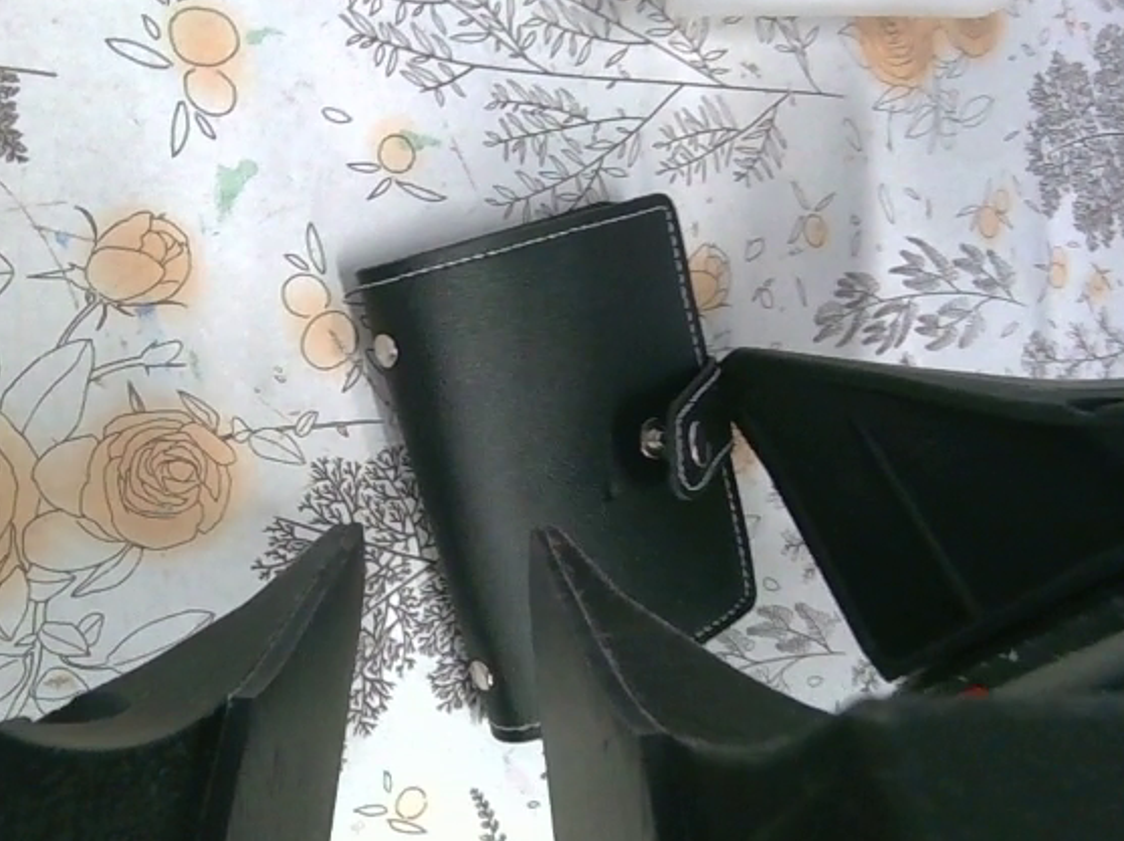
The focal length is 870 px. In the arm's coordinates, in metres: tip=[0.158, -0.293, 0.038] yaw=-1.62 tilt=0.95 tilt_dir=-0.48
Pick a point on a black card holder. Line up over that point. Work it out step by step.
Black card holder: pixel (535, 323)
Spot straight below the gripper: (363, 518)
Gap right in the picture ≈ 0.033 m
Gap up in the picture ≈ 0.041 m
Picture right, in the arm's axes = (cos(yaw), sin(yaw)) = (cos(-1.62), sin(-1.62)) = (-0.049, -0.999)
Picture up, in the arm's axes = (-sin(yaw), cos(yaw)) = (0.999, -0.049)
Move = gap right × picture right + gap up × picture up = 0.033 × (-0.049, -0.999) + 0.041 × (0.999, -0.049) = (0.039, -0.035) m
Goal = tip + move = (0.158, -0.293) + (0.039, -0.035) = (0.197, -0.328) m
Length of the move = √(0.039² + (-0.035)²) = 0.052 m
Lined up before the move (within 0.02 m)? 0.052 ≥ 0.02, so no
